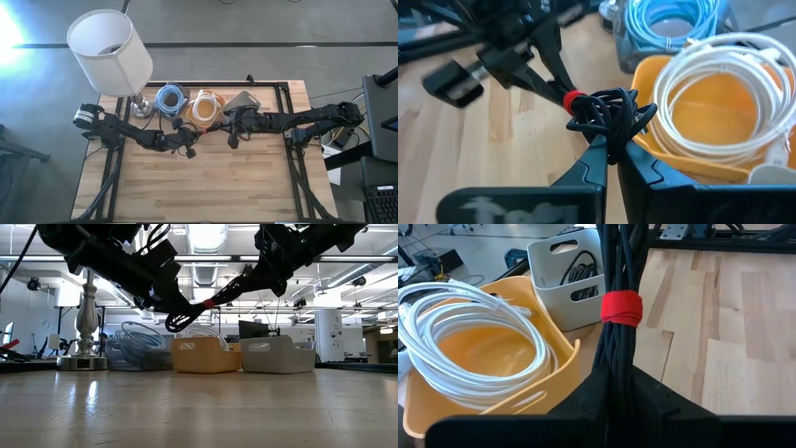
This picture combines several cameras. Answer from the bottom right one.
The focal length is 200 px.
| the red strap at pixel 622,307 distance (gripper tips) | 0.038 m |
